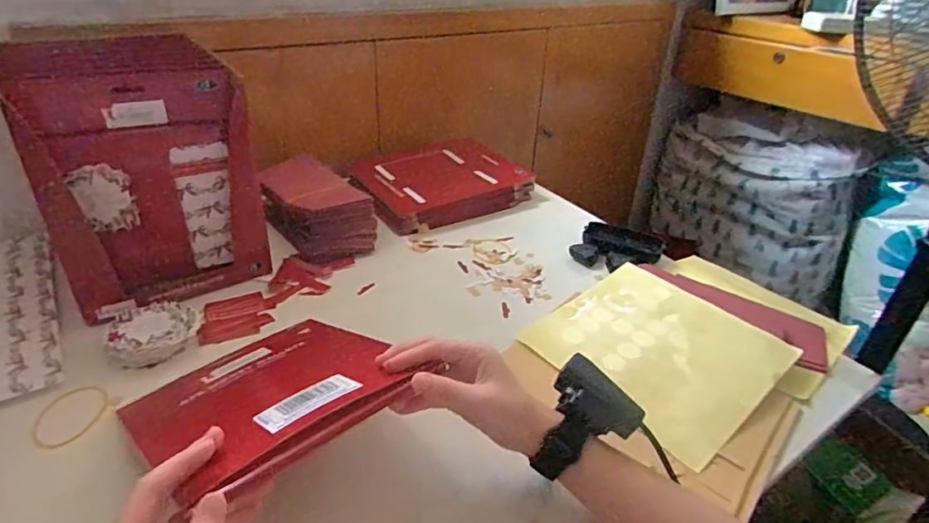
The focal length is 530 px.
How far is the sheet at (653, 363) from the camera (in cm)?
58.0
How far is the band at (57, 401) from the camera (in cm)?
46.6
